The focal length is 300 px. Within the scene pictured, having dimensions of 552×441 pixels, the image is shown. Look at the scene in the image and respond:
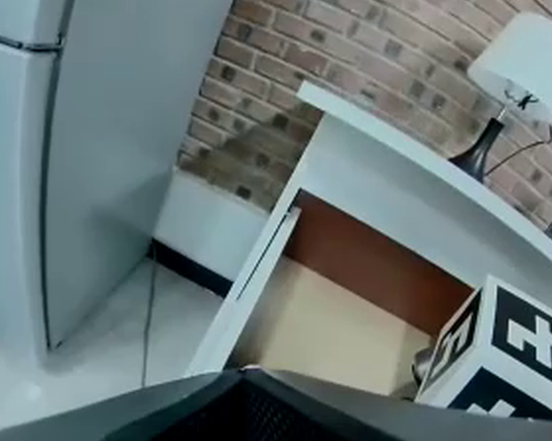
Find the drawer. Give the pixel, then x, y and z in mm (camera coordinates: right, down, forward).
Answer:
[340, 314], at (88, 126, 394)

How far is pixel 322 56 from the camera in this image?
707 millimetres

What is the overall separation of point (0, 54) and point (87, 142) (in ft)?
0.63

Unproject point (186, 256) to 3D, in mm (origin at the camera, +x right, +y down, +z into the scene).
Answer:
(-297, 122, 957)

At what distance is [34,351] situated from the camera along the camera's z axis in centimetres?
46.6

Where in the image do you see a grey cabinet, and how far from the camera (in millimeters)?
(54, 6), 215 millimeters

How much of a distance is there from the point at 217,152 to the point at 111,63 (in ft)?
1.65

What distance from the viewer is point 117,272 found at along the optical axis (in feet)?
2.51

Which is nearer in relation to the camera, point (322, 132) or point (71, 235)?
point (322, 132)

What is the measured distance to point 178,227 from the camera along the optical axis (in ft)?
3.05

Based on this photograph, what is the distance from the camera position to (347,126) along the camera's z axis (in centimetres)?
26.4

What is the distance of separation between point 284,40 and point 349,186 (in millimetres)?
596

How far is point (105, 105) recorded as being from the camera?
392 millimetres

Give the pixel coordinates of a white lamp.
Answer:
(519,77)

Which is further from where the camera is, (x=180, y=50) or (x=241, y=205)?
(x=241, y=205)

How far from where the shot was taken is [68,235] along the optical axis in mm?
446

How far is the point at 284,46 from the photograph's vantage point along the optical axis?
0.71 m

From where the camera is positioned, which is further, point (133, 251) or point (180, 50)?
point (133, 251)

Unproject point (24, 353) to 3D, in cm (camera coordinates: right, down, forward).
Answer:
(-54.0, 29.2, 47.9)

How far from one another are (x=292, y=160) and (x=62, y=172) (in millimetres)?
597
